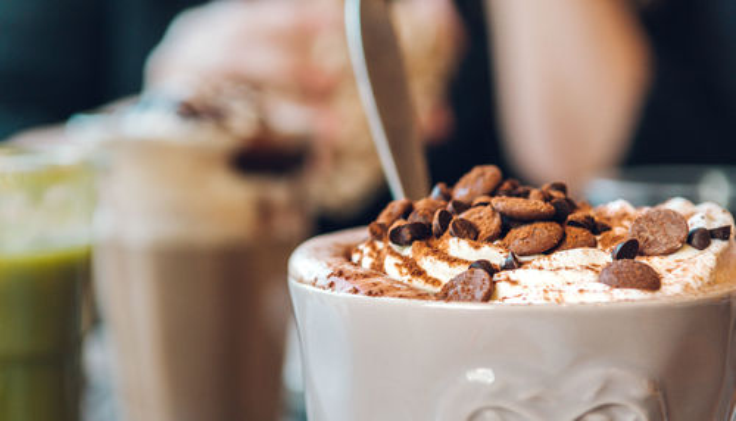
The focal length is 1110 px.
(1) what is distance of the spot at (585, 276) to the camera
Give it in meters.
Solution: Around 0.251 meters.
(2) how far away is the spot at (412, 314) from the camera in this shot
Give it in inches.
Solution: Around 9.5 inches.
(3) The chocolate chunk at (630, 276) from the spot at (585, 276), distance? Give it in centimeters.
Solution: Around 1.2 centimeters.
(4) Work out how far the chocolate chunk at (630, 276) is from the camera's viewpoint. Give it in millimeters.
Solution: Around 242 millimeters.
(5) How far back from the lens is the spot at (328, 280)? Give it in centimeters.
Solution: Around 26.4 centimeters.
